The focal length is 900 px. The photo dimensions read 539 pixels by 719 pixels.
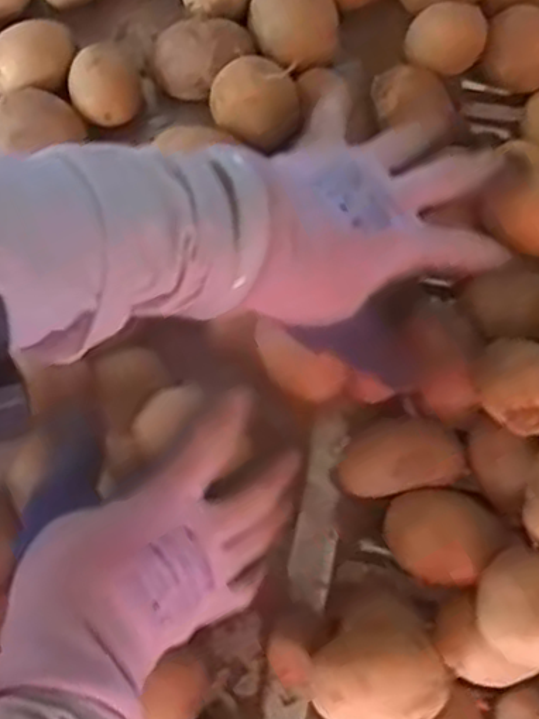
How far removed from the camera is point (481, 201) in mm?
449

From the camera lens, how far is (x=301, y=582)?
1.617 ft

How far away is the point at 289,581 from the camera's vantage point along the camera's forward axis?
494 mm

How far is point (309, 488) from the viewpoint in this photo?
0.500 m

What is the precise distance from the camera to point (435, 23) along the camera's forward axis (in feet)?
1.660

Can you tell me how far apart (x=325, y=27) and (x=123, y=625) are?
338 millimetres

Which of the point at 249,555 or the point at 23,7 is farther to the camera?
the point at 23,7

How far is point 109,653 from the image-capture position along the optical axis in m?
0.371

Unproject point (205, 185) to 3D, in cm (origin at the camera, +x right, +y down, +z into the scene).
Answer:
(-2.5, -6.6, 34.3)

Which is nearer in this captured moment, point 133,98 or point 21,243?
point 21,243

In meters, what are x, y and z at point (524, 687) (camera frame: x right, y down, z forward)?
(0.121, 0.156, 0.448)

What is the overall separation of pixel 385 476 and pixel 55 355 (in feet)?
0.680

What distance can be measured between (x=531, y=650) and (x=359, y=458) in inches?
4.80

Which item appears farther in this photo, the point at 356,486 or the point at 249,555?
the point at 356,486

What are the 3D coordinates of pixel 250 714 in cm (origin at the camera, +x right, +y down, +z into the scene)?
(-1.1, 18.6, 48.1)

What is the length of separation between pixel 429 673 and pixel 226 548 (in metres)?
0.107

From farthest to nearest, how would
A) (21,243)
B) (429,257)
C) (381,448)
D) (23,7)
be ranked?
(23,7)
(381,448)
(429,257)
(21,243)

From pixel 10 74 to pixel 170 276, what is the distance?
9.84 inches

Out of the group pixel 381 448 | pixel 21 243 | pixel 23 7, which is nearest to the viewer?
pixel 21 243

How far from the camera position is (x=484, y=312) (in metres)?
0.488

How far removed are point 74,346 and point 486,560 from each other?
23.1 cm

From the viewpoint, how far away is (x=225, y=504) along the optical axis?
41.1 cm

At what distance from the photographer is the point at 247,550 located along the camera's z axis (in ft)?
1.401
